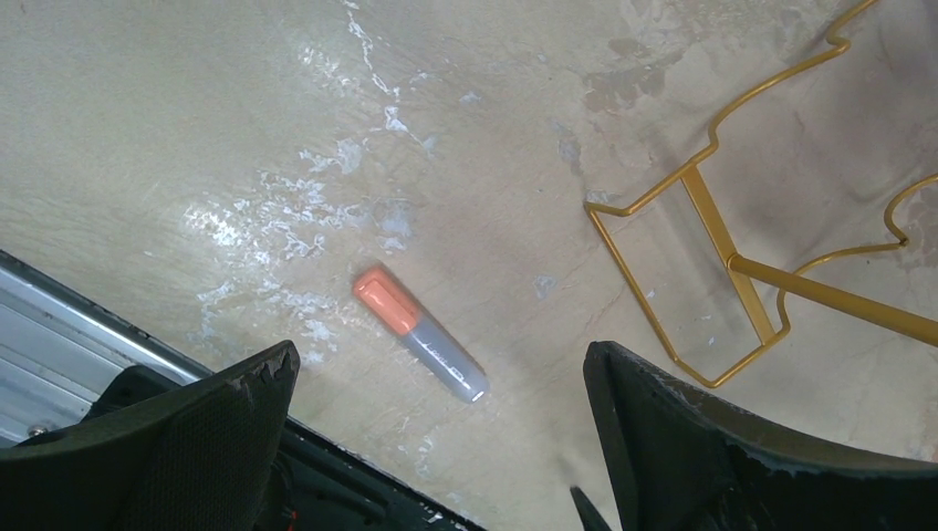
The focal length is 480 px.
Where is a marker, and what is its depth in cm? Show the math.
Position in the image: (379, 292)
Edges: (408, 349), (436, 320)
Size in pixels = √((436 - 408)² + (349 - 320)²) = 40 px
True size ≈ 2.6 cm
Distance from the camera = focal length × true size / size in pixels = 480 × 2.6 / 40 = 31.2 cm
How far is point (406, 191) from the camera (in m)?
0.299
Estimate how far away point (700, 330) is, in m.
0.369
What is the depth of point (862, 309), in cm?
22.1
